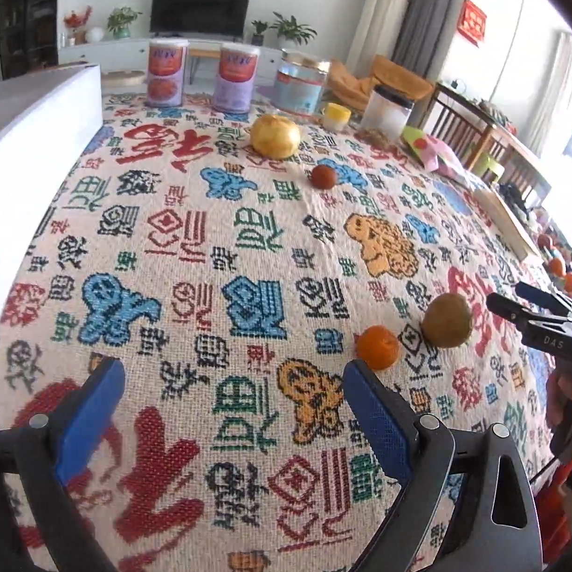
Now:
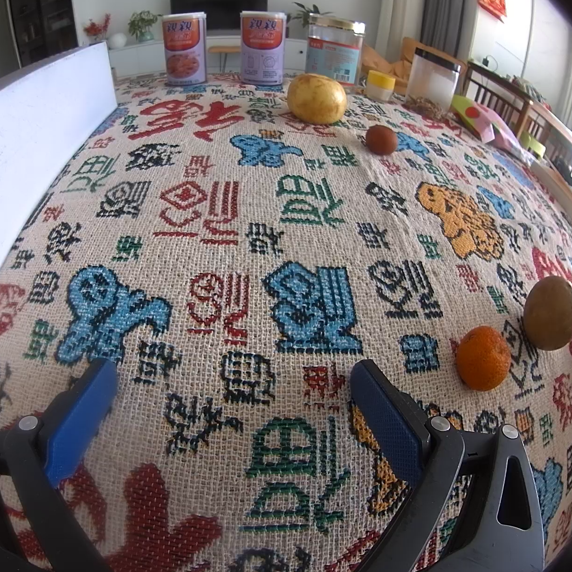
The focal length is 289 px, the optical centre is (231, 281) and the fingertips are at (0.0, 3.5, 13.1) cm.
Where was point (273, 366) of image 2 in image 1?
[227, 344]
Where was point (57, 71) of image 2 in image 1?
[59, 98]
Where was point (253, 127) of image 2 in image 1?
[220, 160]
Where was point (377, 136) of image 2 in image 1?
[319, 175]
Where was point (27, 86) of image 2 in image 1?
[36, 115]
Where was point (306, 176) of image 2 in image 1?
[257, 209]
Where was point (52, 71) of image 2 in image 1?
[56, 98]
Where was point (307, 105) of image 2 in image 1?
[266, 143]
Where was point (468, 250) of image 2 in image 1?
[381, 270]
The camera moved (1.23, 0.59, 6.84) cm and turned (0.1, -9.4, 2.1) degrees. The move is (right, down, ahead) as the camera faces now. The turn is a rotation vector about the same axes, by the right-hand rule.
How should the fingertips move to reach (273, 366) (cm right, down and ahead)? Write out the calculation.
Match in image 1: (227, 344)
Lens distortion: too large to triangulate
Depth by eye ≈ 11.4 cm
Right of the camera ≈ 1.7 cm
Down from the camera ≈ 3.5 cm
From the fingertips = (right, down, depth) - fingertips = (1.7, 3.5, 11.4) - (0.0, 3.5, 13.1) = (1.7, 0.0, -1.7) cm
If I closed now, would that point be between the fingertips? yes
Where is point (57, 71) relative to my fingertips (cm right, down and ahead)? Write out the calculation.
Match in image 1: (59, 98)
Lens distortion: too large to triangulate
Depth by eye ≈ 16.6 cm
Right of the camera ≈ -15.2 cm
Down from the camera ≈ -18.3 cm
From the fingertips = (right, down, depth) - fingertips = (-15.2, -18.3, 16.6) - (0.0, 3.5, 13.1) = (-15.2, -21.8, 3.5) cm
If I closed now, would that point be between the fingertips? no
